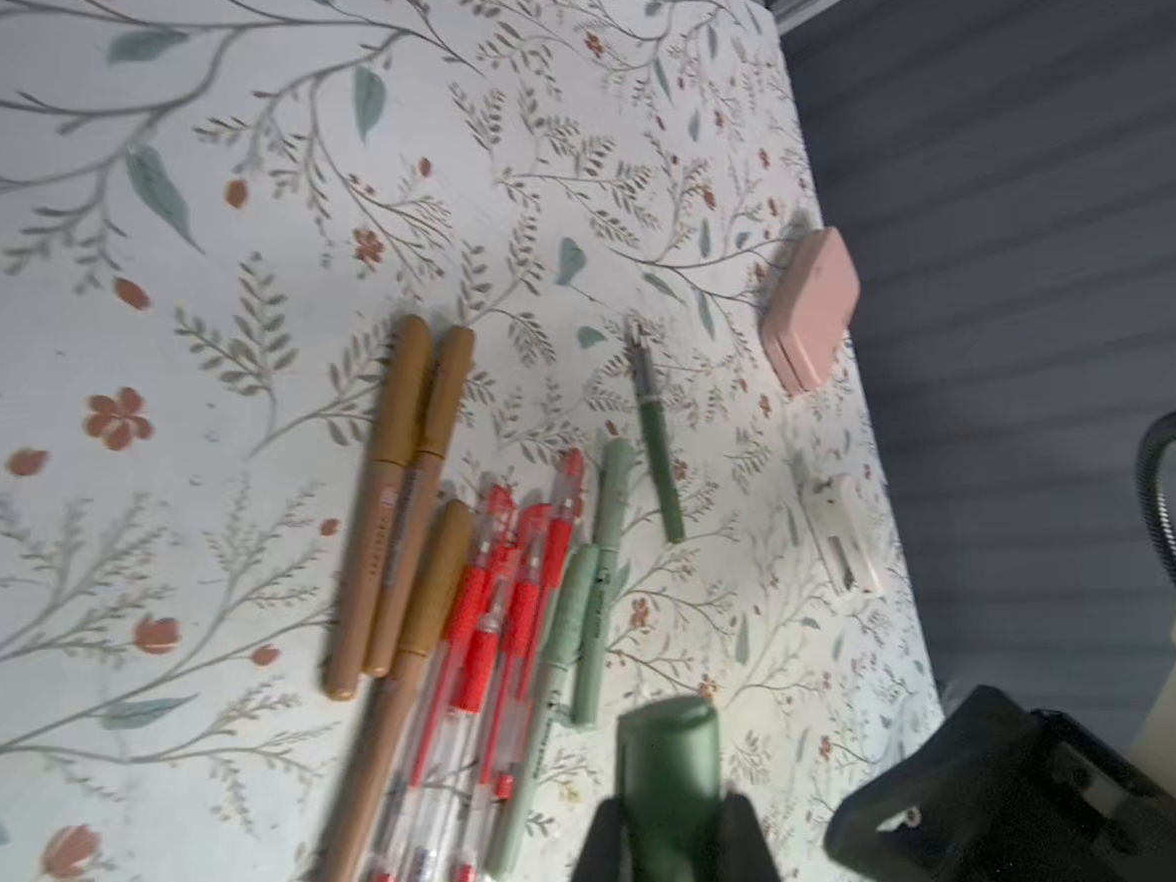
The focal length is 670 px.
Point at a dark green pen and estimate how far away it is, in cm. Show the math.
Location: (638, 348)
Edges: (635, 326), (674, 542)
Size in the image = sqrt((674 - 635)^2 + (542 - 326)^2) = 219 px
True size: about 12.1 cm
Depth = focal length * true size / size in the image = 670 * 12.1 / 219 = 37.0 cm
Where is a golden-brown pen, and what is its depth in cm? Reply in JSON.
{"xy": [399, 693], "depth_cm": 24.2}
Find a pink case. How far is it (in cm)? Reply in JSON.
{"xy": [803, 328], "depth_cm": 51.5}
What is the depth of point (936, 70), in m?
0.634
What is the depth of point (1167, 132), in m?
0.553
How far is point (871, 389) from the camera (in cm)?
74.2
